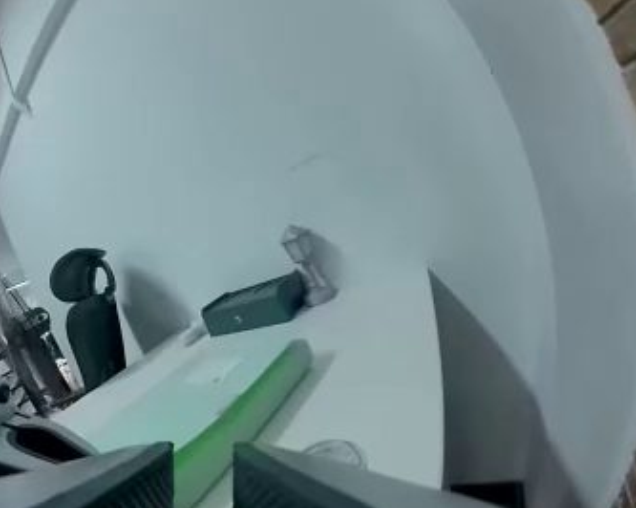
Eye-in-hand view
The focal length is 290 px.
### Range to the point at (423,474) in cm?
about 18.1 centimetres

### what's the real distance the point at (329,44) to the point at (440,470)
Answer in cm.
about 70.1 centimetres

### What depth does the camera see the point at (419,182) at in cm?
about 60.1 centimetres

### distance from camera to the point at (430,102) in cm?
about 55.3 centimetres

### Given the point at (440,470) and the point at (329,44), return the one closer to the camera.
the point at (440,470)

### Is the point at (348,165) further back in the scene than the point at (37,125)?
no

